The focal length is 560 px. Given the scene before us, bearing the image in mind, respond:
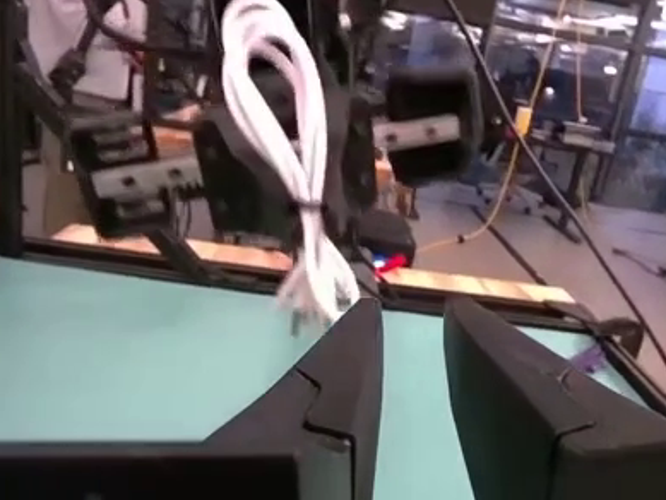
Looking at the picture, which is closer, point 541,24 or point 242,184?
point 242,184

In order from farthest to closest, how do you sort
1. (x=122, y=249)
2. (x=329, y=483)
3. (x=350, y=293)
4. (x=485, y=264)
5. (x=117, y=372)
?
1. (x=485, y=264)
2. (x=122, y=249)
3. (x=117, y=372)
4. (x=350, y=293)
5. (x=329, y=483)

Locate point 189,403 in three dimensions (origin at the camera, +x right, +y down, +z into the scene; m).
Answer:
(-0.119, 0.128, 0.478)

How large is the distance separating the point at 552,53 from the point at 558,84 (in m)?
0.272

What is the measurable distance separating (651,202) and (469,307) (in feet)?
18.700

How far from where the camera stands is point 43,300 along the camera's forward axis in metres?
0.611

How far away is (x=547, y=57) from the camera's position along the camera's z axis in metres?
4.520

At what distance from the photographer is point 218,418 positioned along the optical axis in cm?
46.3

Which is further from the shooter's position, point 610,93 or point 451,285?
point 610,93

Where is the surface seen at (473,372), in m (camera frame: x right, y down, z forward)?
(0.022, 0.019, 0.085)

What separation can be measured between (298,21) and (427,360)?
0.428 meters

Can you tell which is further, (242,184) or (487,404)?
(242,184)

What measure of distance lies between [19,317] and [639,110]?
5.328 m

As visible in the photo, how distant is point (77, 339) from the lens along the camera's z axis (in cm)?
54.8

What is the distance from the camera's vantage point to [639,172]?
488.8 centimetres

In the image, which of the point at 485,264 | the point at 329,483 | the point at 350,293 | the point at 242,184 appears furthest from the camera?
the point at 485,264

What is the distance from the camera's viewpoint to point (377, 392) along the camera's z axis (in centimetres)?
8.6

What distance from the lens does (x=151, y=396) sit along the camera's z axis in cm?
48.2

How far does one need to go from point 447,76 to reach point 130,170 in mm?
150

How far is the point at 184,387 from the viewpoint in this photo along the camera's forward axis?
49.8 cm

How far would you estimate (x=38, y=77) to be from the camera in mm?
615

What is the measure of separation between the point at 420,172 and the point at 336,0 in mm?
92

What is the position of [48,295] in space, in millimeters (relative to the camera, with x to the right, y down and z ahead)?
(-307, 49, 625)
